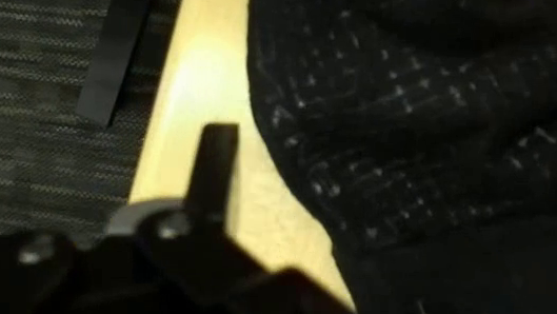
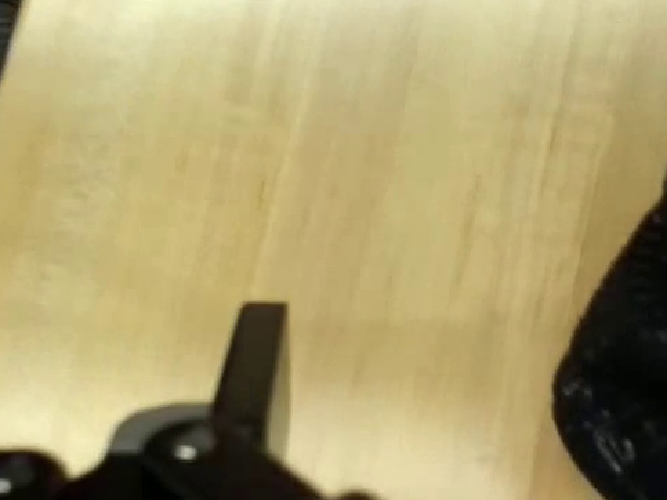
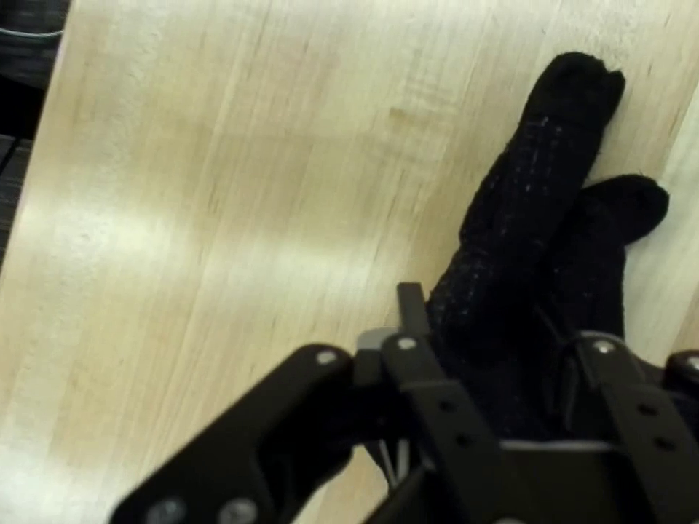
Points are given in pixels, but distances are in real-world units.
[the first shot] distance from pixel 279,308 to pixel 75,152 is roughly 1.3 meters
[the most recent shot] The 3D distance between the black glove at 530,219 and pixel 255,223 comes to 0.1 meters.
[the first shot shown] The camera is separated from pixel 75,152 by 1.3 meters.
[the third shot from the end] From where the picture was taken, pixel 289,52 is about 0.2 meters away.
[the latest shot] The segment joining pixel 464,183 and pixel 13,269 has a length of 0.2 meters.
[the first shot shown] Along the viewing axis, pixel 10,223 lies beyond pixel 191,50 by 1.1 meters.
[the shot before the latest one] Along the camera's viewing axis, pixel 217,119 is 0.3 meters out.
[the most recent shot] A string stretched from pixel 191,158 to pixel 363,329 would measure 0.1 meters.
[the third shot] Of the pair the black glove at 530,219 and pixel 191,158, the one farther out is pixel 191,158.
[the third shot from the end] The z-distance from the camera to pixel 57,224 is 1.3 meters.
